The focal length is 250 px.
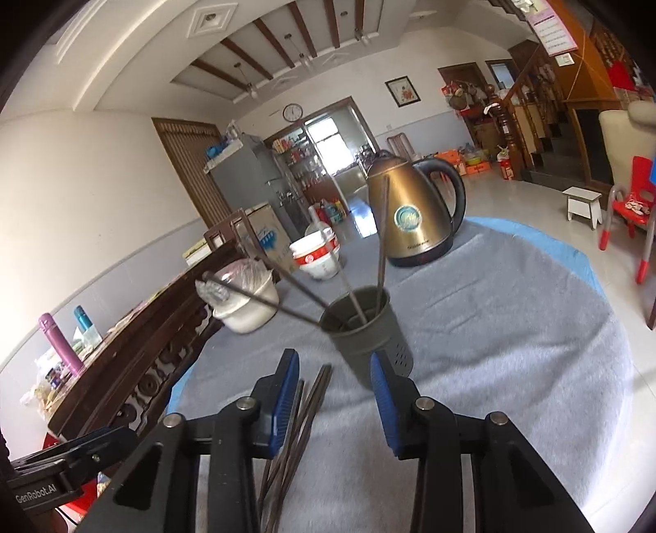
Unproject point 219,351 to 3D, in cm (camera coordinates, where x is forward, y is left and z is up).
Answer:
(58.2, 28.6, -15.8)

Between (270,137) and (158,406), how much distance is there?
15.681 feet

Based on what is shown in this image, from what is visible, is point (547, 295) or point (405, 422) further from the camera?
point (547, 295)

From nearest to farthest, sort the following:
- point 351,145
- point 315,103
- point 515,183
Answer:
point 515,183
point 315,103
point 351,145

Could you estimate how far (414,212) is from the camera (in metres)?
0.438

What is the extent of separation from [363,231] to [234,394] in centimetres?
299.4

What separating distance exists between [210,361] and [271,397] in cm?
57.4

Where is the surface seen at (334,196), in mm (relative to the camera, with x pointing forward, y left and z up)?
(4449, -41, 1713)

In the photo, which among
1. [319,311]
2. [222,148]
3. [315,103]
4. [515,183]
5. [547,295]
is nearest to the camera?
[547,295]

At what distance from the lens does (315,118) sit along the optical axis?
3.824m

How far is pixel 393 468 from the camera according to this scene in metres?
0.186

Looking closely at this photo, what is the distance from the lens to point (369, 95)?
138.03 inches

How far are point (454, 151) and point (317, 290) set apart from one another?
13.389 feet

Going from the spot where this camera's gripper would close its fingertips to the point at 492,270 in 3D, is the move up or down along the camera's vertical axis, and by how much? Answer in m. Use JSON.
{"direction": "up", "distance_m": 0.067}

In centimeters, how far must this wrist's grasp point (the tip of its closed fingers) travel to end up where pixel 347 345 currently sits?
11.9

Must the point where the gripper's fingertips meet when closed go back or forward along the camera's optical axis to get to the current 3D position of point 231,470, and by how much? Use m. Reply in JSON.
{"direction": "back", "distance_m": 0.081}

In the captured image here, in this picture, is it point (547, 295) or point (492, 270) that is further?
point (492, 270)

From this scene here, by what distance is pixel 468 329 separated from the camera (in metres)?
0.287

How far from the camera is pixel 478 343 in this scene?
0.258 m

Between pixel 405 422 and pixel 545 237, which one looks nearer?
pixel 405 422

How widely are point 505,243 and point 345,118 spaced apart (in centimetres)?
475.2

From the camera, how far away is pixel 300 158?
4234mm

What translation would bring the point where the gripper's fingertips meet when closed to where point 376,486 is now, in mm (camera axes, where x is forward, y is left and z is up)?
(47, -39, -143)

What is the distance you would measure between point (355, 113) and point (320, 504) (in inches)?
193.47

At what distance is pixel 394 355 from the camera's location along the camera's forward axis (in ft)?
0.842

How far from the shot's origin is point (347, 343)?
24.5 cm

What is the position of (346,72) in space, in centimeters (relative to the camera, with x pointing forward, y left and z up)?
(328.7, -25.3, 389.8)
